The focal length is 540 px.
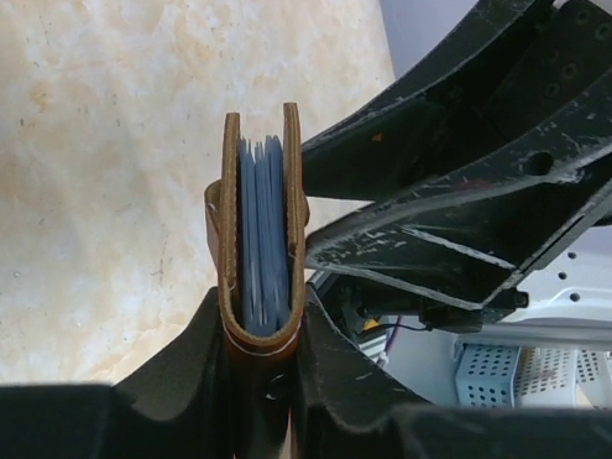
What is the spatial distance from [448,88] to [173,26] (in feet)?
0.712

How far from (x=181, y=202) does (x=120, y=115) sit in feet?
0.225

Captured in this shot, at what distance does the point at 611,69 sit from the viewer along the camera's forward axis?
0.552 feet

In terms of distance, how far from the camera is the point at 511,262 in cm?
19.9

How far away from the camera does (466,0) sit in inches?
26.65

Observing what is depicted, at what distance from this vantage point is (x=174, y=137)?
1.112 feet

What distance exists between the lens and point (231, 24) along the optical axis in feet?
1.312

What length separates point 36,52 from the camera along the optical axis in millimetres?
255

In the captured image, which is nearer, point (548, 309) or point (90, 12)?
point (90, 12)

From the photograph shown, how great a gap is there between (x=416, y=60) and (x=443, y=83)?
580 mm

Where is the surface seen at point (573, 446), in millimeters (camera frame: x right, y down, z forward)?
(16, 13, 33)

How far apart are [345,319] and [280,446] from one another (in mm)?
399

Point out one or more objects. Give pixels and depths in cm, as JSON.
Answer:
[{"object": "holder", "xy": [230, 228], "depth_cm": 11.0}]

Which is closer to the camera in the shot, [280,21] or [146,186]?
[146,186]

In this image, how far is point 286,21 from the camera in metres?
0.470

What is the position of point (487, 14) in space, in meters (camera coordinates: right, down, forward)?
(0.065, -0.078, 0.198)

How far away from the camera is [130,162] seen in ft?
1.002

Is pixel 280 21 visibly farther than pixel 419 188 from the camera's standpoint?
Yes
